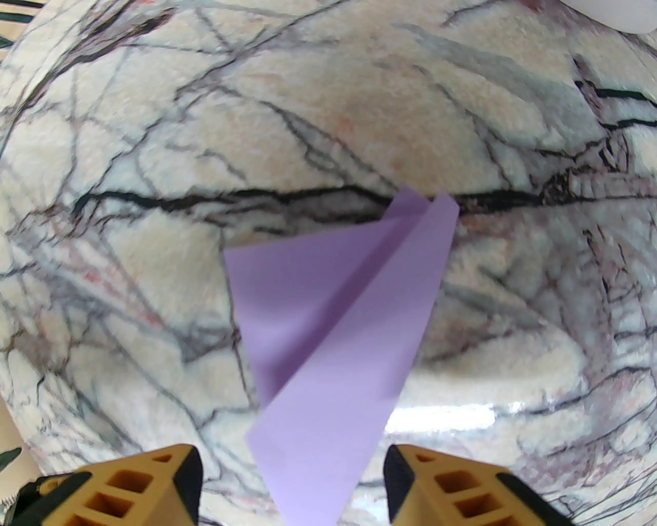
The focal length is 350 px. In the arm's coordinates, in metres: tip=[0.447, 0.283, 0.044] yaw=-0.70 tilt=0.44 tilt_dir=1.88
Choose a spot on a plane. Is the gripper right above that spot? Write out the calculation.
Plane: pixel (339, 334)
Spot straight below the gripper: (338, 380)
Gap right in the picture ≈ -0.001 m
Gap up in the picture ≈ 0.019 m
Picture right, in the arm's axes = (cos(yaw), sin(yaw)) = (cos(-0.70), sin(-0.70)) = (0.765, -0.644)
Picture up, in the arm's axes = (-sin(yaw), cos(yaw)) = (0.644, 0.765)
Move = gap right * picture right + gap up * picture up = -0.001 * (0.765, -0.644) + 0.019 * (0.644, 0.765) = (0.011, 0.015) m
New position = tip + move = (0.447, 0.283) + (0.011, 0.015) = (0.458, 0.298) m
Length of the move = sqrt(0.011^2 + 0.015^2) = 0.019 m
Lined up (within 0.02 m)? 0.019 < 0.02, so yes
